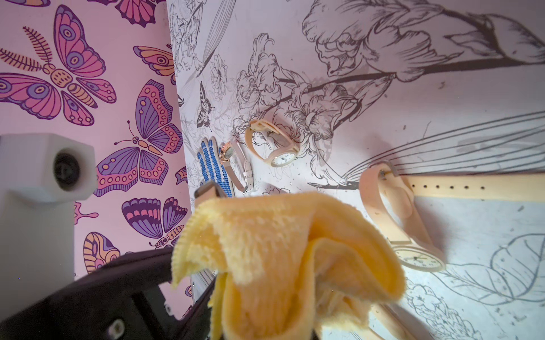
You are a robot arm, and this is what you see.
Comparing the surface at x=212, y=89 with the surface at x=157, y=85, the object at greater depth is the surface at x=157, y=85.
The surface at x=442, y=289 sits 142 mm from the camera.
The estimated depth of the surface at x=83, y=117 from the camera is 423 mm.
The photo places the surface at x=138, y=209 at a depth of 532 mm.
